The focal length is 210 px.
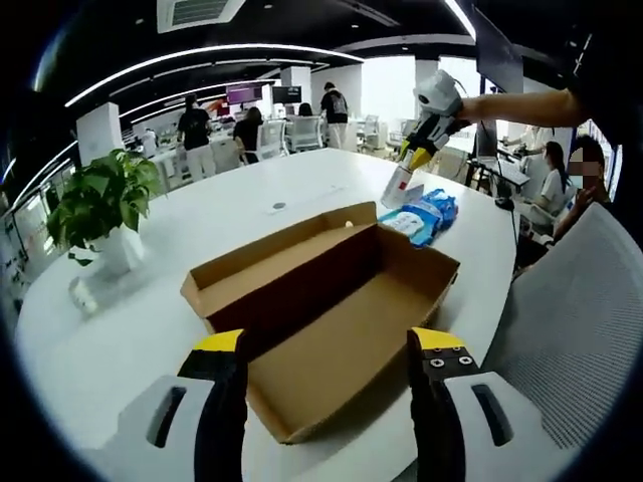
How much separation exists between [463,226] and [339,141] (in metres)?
3.617

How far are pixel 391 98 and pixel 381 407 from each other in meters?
5.761

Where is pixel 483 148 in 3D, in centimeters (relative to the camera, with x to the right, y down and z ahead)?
(72.7, -42.6, 73.4)

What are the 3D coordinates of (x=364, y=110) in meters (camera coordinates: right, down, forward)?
(0.944, -3.425, 4.908)

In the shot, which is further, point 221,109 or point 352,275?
point 221,109

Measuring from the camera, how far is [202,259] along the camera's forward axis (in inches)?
15.94

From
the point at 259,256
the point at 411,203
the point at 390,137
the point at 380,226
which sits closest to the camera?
the point at 380,226

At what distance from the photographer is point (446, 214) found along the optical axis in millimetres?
481

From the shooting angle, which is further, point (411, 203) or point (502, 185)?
point (502, 185)

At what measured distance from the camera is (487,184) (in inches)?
66.93

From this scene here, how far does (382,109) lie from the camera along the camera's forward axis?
4600 mm

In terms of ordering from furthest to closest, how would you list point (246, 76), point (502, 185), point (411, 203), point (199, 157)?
1. point (246, 76)
2. point (199, 157)
3. point (502, 185)
4. point (411, 203)

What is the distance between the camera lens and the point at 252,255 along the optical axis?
37.0cm

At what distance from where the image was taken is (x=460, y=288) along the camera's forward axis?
1.067 feet

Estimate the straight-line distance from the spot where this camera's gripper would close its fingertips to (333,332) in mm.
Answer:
167

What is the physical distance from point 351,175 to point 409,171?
48.1 cm

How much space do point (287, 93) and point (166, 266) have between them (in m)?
3.937

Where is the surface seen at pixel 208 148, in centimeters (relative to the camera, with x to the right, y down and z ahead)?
(-158.8, -119.6, 229.4)

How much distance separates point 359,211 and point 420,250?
0.134 metres

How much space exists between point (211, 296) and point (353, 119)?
14.828 ft

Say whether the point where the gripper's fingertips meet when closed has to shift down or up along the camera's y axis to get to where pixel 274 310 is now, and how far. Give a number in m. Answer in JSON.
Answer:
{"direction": "down", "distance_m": 0.040}

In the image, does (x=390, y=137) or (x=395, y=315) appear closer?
(x=395, y=315)

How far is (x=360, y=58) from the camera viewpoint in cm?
418.8

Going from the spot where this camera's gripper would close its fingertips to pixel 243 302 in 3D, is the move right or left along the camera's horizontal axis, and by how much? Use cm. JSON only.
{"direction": "left", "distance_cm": 9.2}

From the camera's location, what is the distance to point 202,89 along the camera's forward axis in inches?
172.02

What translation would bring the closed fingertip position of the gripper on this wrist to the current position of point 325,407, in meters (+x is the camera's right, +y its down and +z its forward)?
(-0.002, 0.139, 0.060)

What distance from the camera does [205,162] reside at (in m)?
2.361
